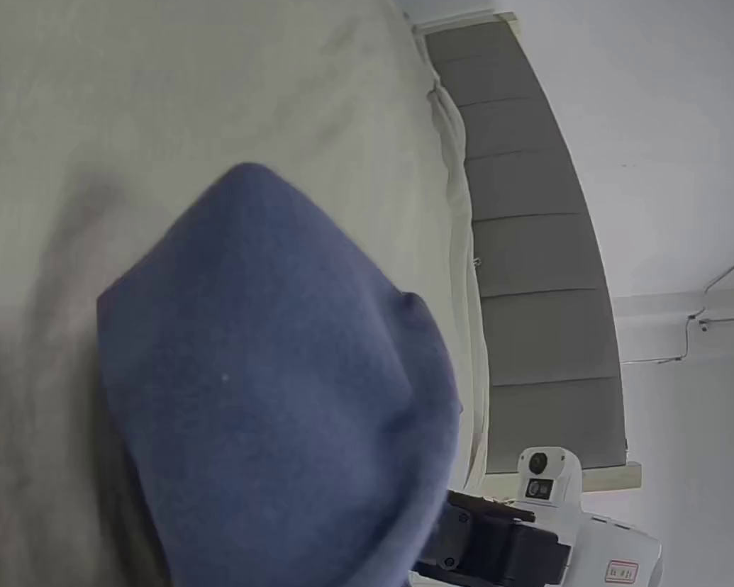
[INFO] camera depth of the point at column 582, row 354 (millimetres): 656
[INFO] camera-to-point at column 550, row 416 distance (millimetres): 641
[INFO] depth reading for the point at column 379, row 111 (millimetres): 419
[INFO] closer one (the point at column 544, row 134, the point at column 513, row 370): point at column 513, row 370
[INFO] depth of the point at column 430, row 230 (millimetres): 563
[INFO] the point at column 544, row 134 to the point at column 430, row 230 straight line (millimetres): 472
